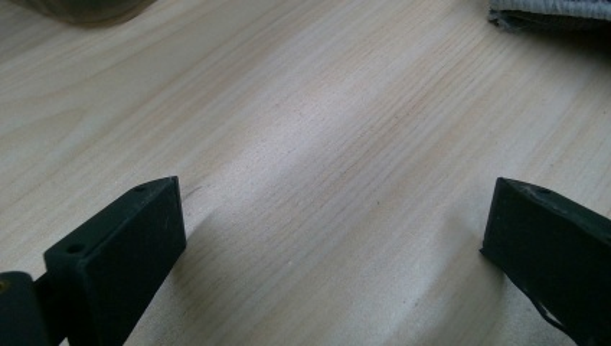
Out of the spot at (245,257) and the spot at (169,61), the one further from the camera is the spot at (169,61).
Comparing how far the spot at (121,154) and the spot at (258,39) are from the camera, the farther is the spot at (258,39).
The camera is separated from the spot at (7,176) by 4.3 inches.
